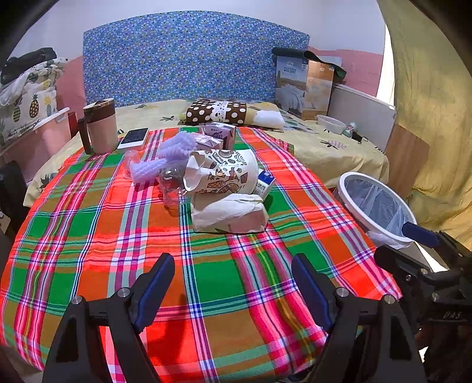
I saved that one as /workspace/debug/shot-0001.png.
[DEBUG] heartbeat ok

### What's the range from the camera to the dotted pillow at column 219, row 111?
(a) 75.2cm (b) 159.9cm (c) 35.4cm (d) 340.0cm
a

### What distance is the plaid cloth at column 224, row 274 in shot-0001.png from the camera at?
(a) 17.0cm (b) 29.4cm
a

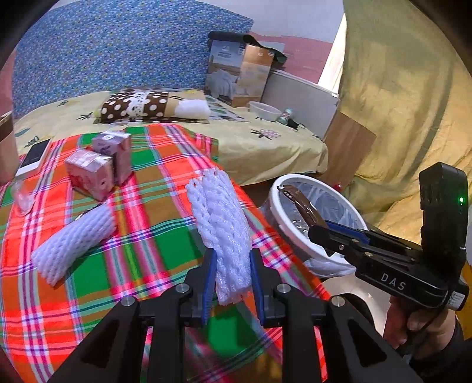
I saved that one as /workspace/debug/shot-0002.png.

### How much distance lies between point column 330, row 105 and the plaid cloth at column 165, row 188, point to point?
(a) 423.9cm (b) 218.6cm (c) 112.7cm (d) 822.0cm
c

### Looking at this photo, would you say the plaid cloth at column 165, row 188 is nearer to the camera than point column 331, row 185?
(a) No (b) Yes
b

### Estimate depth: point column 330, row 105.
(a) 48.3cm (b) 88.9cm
b

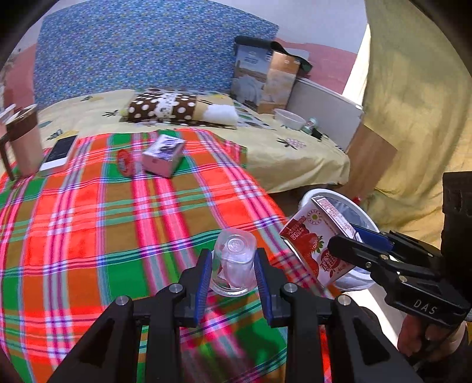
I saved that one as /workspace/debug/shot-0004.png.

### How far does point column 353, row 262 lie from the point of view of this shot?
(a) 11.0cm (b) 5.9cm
a

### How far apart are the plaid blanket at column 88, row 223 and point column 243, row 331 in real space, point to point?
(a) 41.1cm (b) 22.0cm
b

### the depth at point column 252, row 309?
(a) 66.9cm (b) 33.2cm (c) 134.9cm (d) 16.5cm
d

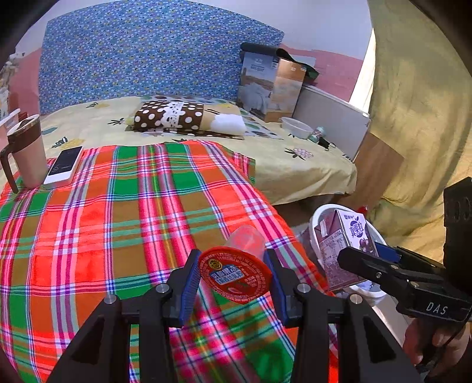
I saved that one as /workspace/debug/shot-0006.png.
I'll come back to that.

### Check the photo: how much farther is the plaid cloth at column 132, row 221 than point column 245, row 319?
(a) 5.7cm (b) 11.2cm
a

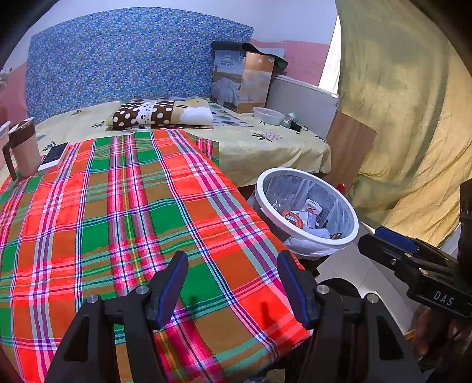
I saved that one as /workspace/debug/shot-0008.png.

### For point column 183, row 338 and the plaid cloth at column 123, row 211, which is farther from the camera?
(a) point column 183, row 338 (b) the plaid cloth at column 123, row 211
b

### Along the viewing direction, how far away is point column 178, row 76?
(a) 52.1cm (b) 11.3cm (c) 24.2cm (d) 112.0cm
d

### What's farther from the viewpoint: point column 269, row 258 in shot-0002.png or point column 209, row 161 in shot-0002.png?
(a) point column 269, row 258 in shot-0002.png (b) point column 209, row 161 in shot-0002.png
b

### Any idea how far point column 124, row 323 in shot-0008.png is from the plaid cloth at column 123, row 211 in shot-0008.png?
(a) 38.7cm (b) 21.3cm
b

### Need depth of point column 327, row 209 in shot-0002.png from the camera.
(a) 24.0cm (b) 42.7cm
b

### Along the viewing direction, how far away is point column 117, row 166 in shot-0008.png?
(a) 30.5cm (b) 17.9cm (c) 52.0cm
a

